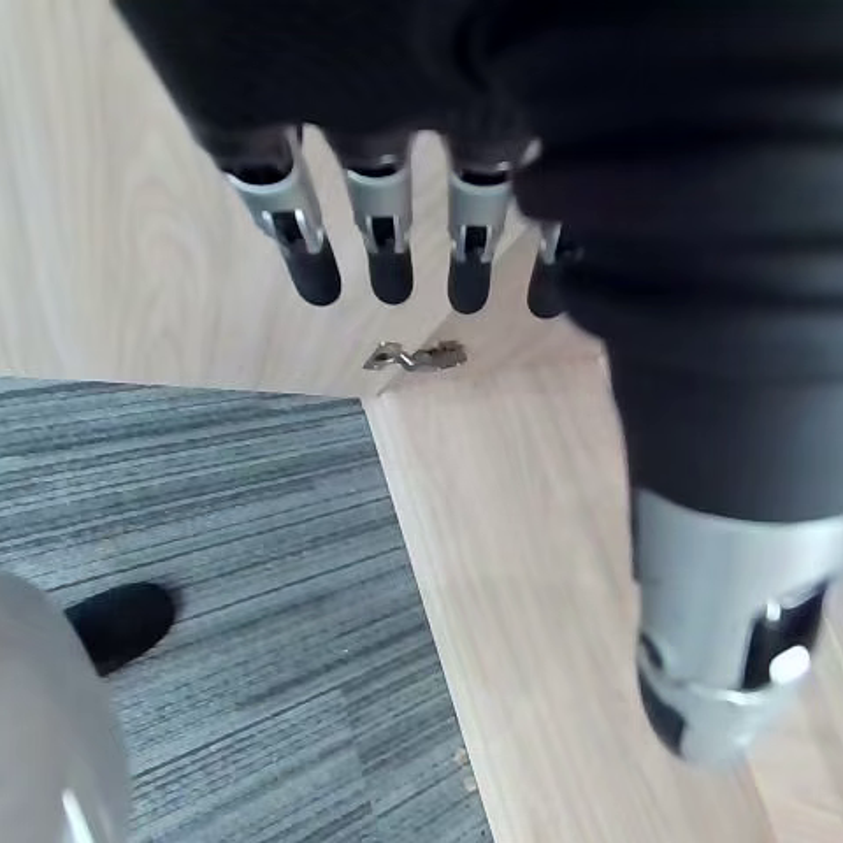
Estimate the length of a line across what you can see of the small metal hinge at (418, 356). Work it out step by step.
Physical span ~ 10.2 cm
Edge pixels: (367, 358), (465, 355)
Apparent span = sqrt((465 - 367)**2 + (358 - 355)**2) = 98 px
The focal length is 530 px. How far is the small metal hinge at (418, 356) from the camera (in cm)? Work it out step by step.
Distance from the camera = focal length * physical span / apparent span = 530 * 10.2 / 98 = 55.2 cm
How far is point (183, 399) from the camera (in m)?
0.570
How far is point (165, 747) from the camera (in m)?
0.479
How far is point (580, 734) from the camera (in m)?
0.598
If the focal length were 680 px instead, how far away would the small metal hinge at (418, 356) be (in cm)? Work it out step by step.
Distance from the camera = focal length * physical span / apparent span = 680 * 10.2 / 98 = 70.8 cm
